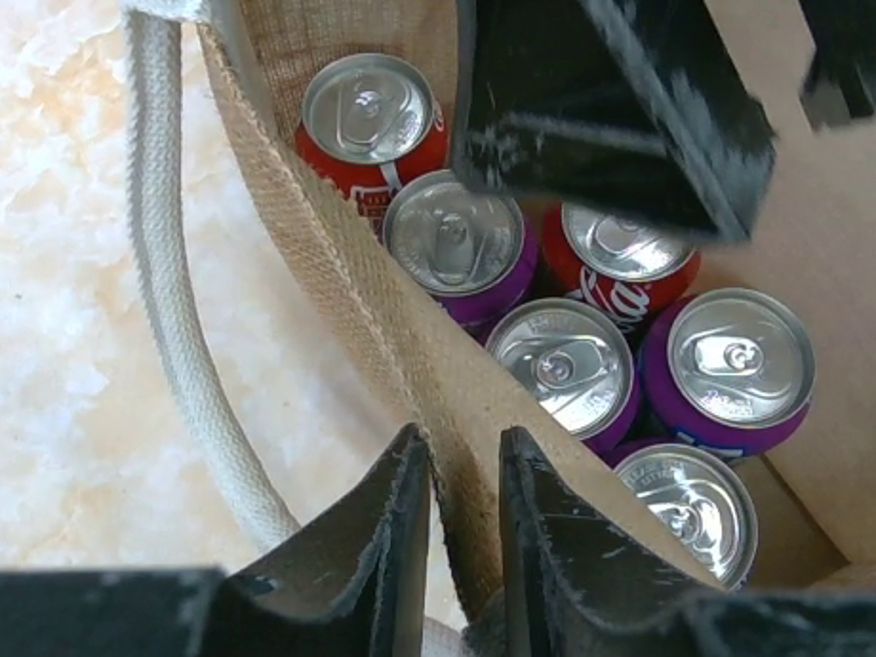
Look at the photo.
Operator: In a horizontally flipped copy of this photo, which side of the purple Fanta can at (560,349) would the red Coca-Cola can at (370,132) be on: left or right?
Robot: right
Operator: A speaker who always confuses left and right asks for 'the right one' of the purple Fanta can at (560,349) and the red Coca-Cola can at (370,132) in this picture. Which do they actually want, the purple Fanta can at (560,349) or the red Coca-Cola can at (370,132)?
Robot: the red Coca-Cola can
